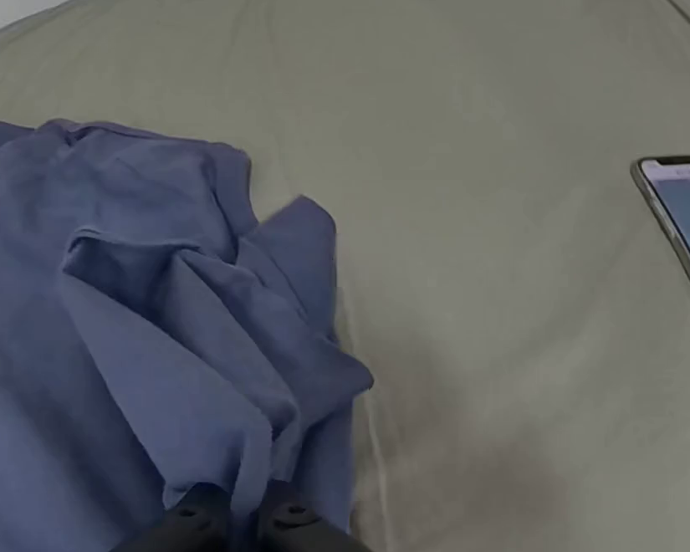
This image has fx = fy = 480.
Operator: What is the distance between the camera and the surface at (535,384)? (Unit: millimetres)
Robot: 186 mm
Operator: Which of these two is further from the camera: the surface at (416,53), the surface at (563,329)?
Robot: the surface at (416,53)
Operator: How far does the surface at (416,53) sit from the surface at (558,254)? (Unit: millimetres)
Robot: 213 mm
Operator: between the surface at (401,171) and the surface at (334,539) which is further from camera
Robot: the surface at (401,171)
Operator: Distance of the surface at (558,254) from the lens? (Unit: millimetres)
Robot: 224 mm
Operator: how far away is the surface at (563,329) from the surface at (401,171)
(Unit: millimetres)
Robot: 125 mm
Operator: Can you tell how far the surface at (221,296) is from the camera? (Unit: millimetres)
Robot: 196 mm
